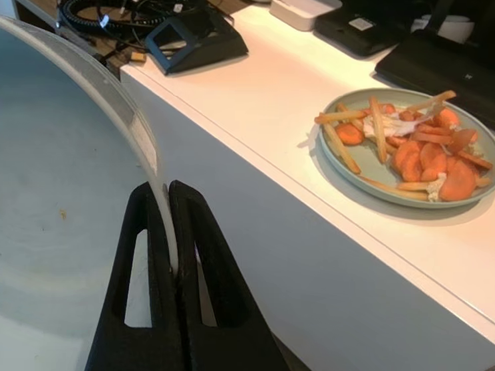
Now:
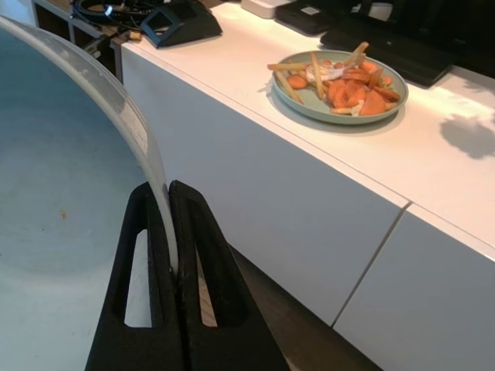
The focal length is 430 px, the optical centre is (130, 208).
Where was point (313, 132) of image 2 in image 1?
[369, 214]
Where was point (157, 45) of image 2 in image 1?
[165, 71]
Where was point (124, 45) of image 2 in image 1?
[123, 69]
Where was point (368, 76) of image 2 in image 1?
[452, 137]
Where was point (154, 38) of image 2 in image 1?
[161, 60]
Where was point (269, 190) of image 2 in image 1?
[307, 276]
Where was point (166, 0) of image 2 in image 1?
[177, 7]
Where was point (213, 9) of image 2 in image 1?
[234, 15]
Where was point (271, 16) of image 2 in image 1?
[309, 28]
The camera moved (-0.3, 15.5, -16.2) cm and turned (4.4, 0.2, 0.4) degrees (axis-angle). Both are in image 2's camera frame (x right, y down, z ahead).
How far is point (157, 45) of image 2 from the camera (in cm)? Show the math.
Same point in image 1: (165, 71)
Lens distortion: small
Without the rotation = (165, 71) rotated by (-4.4, -0.2, -0.4) degrees = (162, 106)
Disparity in y = 106 − 45 = 61 px
Pixels from centre = 106 − 208 = -102 px
Depth = (focal length × move down − pixels from centre × move ahead) / disparity = (430 × 15.5 − (-102) × (-16.2)) / 61 = (6665 − 1652.4) / 61 = 5012.6 / 61 = 82.2 cm
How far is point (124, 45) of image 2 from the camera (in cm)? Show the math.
Same point in image 1: (123, 69)
Lens distortion: small
Without the rotation = (123, 69) rotated by (-4.4, -0.2, -0.4) degrees = (121, 105)
Disparity in y = 105 − 45 = 60 px
Pixels from centre = 105 − 208 = -103 px
Depth = (focal length × move down − pixels from centre × move ahead) / disparity = (430 × 15.5 − (-103) × (-16.2)) / 60 = (6665 − 1668.6) / 60 = 4996.4 / 60 = 83.3 cm
